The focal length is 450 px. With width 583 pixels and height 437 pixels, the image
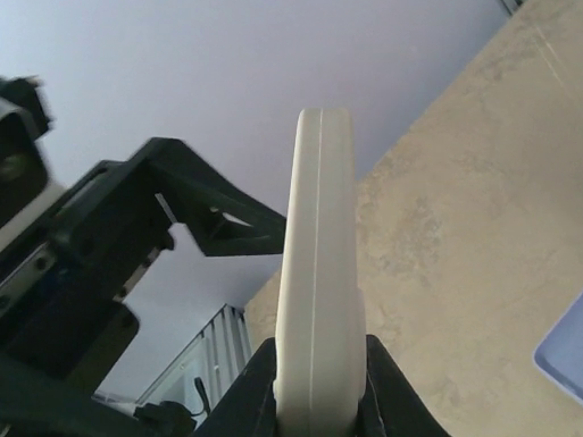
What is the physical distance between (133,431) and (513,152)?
0.504 m

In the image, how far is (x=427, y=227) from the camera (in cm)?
55.1

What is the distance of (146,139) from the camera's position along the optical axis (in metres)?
0.682

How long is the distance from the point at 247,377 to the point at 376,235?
1.848ft

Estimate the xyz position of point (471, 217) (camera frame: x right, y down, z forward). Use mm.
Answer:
(209, -1, 505)

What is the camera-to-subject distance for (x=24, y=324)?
185 millimetres

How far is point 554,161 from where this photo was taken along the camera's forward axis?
457mm

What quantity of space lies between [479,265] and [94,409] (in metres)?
0.410

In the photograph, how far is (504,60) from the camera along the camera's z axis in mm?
618

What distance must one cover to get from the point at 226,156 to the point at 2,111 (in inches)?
22.63

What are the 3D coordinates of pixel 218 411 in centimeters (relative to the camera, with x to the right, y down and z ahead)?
(-1.0, 2.7, 6.3)

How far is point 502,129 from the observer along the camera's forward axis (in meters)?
0.544

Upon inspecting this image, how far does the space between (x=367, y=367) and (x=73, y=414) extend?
4.37 inches

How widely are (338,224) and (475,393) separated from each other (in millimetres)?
379

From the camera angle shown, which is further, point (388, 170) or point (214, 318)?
point (214, 318)

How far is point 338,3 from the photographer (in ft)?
2.132

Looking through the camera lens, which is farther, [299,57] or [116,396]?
[116,396]

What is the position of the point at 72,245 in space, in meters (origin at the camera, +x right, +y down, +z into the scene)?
(-0.088, 0.011, 0.185)

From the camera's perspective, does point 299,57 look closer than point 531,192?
No

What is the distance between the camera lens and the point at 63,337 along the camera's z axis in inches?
7.81

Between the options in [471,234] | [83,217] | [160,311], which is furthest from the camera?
[160,311]

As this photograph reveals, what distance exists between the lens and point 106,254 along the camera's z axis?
0.691ft

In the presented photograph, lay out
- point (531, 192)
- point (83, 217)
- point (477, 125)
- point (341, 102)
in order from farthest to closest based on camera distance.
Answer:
point (341, 102), point (477, 125), point (531, 192), point (83, 217)
